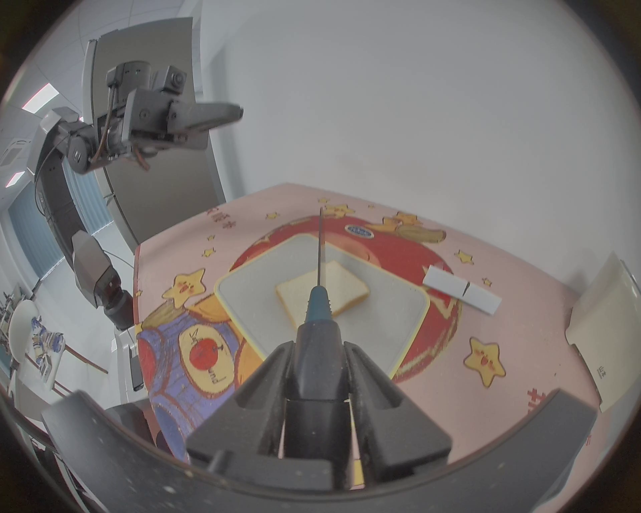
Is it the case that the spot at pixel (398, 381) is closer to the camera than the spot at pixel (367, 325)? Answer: yes
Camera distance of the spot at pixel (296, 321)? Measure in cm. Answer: 17.8 centimeters
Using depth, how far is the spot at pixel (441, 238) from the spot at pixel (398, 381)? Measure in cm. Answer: 30.0 centimeters
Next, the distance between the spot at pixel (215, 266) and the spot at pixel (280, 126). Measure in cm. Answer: 57.3 centimeters
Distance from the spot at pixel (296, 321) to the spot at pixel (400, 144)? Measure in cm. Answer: 43.0 centimeters
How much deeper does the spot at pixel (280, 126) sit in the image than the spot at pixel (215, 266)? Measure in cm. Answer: 27.1 centimeters
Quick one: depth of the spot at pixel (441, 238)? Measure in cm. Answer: 31.8 centimeters
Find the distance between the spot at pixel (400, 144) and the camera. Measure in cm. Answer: 34.4 centimeters
